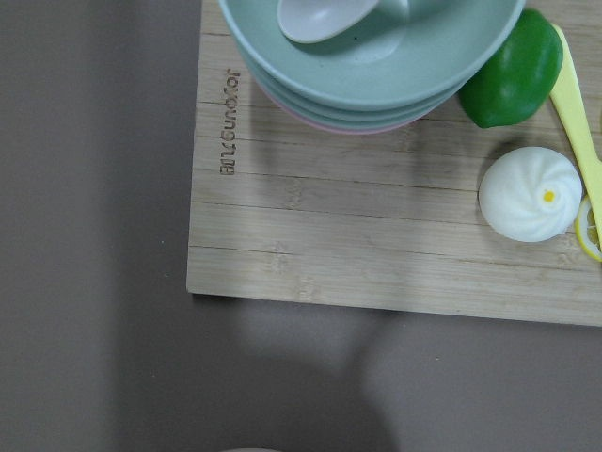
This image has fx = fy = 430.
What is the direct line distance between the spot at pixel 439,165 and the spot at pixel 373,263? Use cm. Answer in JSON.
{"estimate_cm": 8.0}
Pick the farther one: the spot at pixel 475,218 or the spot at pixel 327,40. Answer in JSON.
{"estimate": "spot at pixel 475,218"}
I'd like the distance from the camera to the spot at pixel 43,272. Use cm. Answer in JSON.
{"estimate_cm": 32.0}
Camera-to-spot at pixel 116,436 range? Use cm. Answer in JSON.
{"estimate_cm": 32.8}
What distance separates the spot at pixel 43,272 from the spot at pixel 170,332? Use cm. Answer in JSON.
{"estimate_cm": 10.4}
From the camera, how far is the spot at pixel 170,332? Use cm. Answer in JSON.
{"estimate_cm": 31.9}
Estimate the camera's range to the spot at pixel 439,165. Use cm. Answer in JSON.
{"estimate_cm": 29.3}
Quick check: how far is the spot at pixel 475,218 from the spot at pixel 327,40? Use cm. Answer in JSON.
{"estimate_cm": 15.3}
